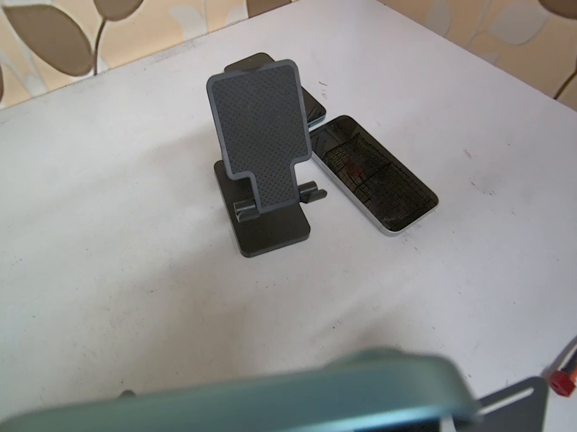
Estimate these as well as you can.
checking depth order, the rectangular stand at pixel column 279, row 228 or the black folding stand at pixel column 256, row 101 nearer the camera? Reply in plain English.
Between the rectangular stand at pixel column 279, row 228 and the black folding stand at pixel column 256, row 101, the one closer to the camera is the black folding stand.
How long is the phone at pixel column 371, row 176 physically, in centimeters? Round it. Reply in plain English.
From one end to the other, the phone at pixel column 371, row 176 is roughly 14 centimeters.
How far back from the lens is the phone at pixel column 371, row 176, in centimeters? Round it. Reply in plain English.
The depth of the phone at pixel column 371, row 176 is 30 centimeters.
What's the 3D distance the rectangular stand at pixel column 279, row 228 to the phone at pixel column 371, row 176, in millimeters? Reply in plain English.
Taking depth into account, the rectangular stand at pixel column 279, row 228 and the phone at pixel column 371, row 176 are 115 millimeters apart.
